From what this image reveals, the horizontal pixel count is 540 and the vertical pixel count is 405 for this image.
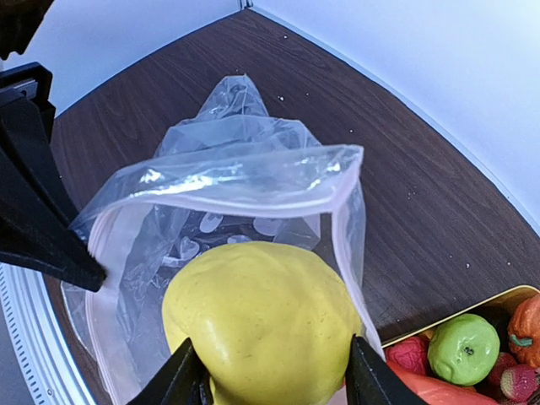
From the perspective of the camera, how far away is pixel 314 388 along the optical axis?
2.85 inches

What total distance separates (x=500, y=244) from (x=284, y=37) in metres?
0.601

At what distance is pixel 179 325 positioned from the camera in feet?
0.271

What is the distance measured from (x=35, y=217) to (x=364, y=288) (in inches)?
13.66

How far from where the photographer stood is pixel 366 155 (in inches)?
16.84

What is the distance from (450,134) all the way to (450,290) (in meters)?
0.288

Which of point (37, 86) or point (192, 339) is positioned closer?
point (192, 339)

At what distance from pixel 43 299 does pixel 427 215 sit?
24.30 inches

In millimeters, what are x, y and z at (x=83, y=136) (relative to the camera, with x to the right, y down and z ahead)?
(-392, -132, 488)

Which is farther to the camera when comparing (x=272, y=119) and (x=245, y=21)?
(x=245, y=21)

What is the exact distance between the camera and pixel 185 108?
494 millimetres

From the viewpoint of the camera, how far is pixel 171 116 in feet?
1.596

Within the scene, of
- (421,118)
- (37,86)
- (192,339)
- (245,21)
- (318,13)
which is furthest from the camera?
(245,21)

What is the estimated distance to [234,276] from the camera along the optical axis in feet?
0.274

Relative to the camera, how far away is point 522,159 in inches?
13.48

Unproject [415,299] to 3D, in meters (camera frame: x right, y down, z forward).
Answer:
(0.184, 0.129, 0.328)

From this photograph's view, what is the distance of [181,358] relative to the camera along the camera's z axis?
0.073 m
